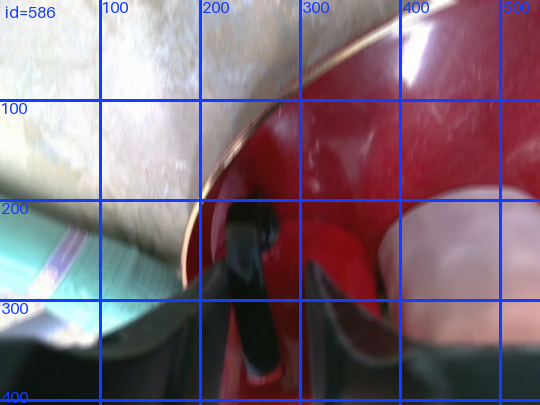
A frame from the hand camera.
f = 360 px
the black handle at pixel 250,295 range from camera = 12.6 centimetres
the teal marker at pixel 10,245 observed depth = 15.2 centimetres
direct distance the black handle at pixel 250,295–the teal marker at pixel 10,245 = 10.4 centimetres
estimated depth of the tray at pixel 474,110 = 13.6 centimetres
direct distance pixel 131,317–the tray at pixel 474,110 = 17.3 centimetres
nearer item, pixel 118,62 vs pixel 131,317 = Pixel 118,62
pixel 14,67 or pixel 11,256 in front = Pixel 14,67
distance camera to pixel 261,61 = 12.8 centimetres
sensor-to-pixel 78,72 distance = 13.3 centimetres
